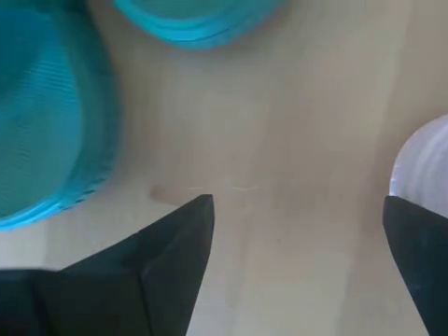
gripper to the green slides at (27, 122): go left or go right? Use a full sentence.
From the hand's current position, the green slides at (27, 122) are to the left.
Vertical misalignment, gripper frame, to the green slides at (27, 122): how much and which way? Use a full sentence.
Looking through the wrist camera, the vertical separation between the gripper's forward line and the green slides at (27, 122) is 3.2 cm up.
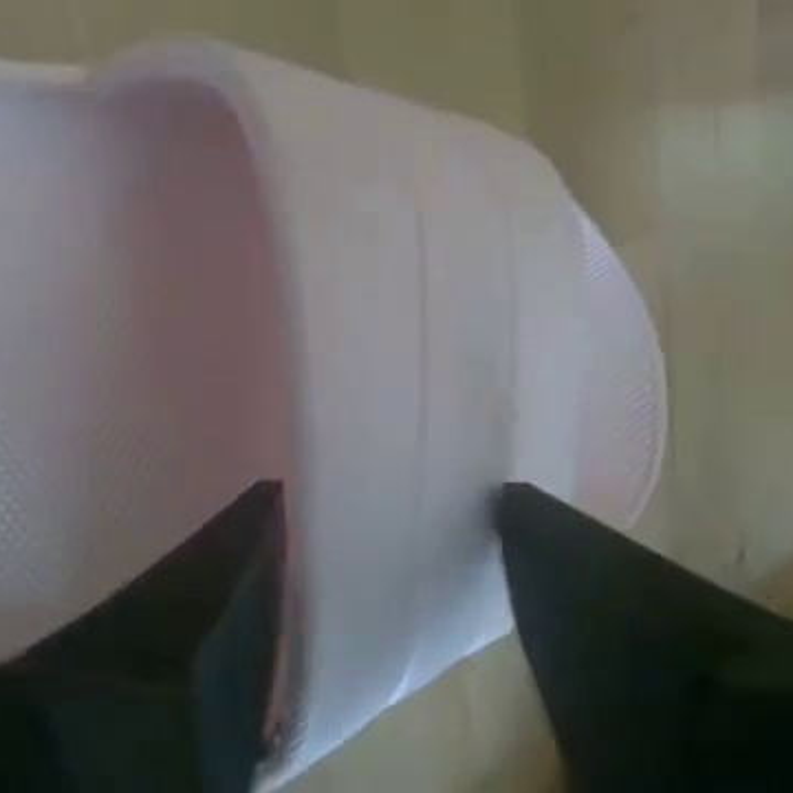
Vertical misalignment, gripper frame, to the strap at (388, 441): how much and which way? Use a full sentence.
Looking through the wrist camera, the vertical separation between the gripper's forward line and the strap at (388, 441) is 1.8 cm up.
